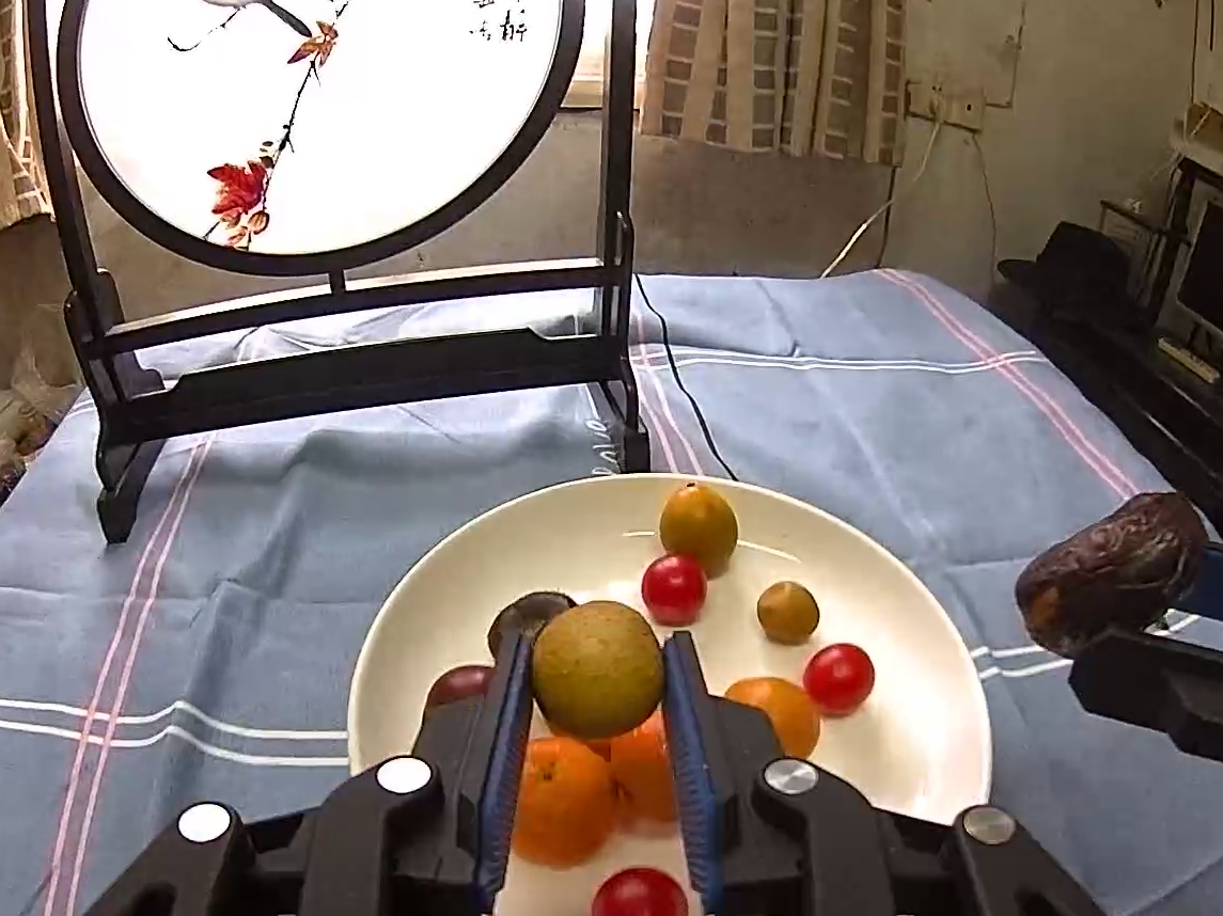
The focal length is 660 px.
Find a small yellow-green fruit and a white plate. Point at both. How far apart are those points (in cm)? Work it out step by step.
Small yellow-green fruit: at (599, 670), depth ≈ 10.9 cm
White plate: at (925, 633), depth ≈ 26.9 cm
Difference in the image plane ≈ 15.5 cm
Depth difference = 26.9 - 10.9 = 16.0 cm
Straight-line distance = √(difference in the image plane² + depth difference²) = √(15.5² + 16.0²) = 22.3 cm
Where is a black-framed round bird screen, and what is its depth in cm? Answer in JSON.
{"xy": [327, 35], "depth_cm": 26.8}
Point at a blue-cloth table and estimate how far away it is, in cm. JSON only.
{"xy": [71, 644], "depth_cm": 26.3}
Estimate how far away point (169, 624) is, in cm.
28.3
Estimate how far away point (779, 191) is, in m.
1.042
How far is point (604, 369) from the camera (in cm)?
42.4
